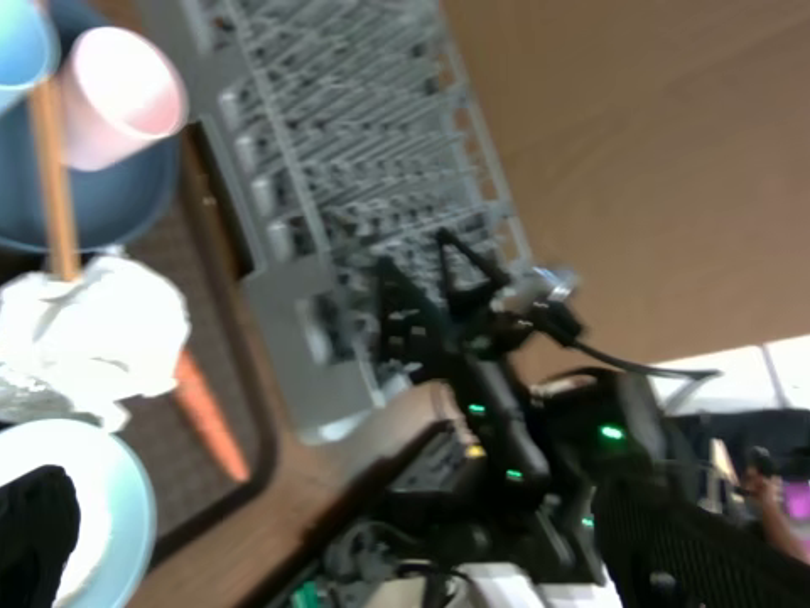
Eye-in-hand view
Prompt: Judged from the camera's view, is the sentence 'the orange carrot near (x=198, y=399) is not on the gripper's left' true or false?
Response: false

Prompt: Nudging the orange carrot near (x=198, y=399) so it sits further from the image's vertical centre line means moving it which way, left or right?
Response: left

